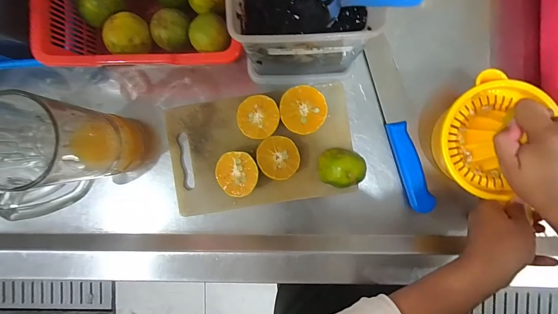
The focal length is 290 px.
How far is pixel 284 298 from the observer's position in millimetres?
636

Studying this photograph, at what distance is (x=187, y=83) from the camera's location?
1.296 feet

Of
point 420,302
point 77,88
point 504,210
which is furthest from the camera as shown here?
point 77,88

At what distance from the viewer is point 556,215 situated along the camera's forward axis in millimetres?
268

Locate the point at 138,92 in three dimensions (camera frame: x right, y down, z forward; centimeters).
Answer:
(-19.5, -9.0, 39.7)

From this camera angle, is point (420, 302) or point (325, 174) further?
point (325, 174)

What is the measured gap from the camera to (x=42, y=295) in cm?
148.8

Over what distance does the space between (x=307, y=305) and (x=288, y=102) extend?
42.6 cm

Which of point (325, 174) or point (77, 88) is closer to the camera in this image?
point (325, 174)

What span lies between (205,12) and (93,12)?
132 mm

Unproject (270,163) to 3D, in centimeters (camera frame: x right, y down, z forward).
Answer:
(-1.0, 0.8, 35.5)

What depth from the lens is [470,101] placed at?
0.35 metres

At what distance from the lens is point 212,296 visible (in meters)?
1.36

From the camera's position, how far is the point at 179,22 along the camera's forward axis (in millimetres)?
349

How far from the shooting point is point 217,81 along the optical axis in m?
0.39

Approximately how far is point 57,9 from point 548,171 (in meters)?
0.55

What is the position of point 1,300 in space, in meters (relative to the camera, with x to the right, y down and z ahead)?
(-1.506, 0.778, 1.564)

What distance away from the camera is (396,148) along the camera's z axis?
37.2 centimetres

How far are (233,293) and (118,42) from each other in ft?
4.21

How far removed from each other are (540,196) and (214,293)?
136.1 centimetres

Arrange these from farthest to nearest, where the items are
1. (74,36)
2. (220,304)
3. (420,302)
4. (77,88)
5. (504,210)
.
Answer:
(220,304), (77,88), (74,36), (504,210), (420,302)

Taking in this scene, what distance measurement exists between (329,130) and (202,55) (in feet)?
0.61

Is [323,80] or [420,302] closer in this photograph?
[420,302]
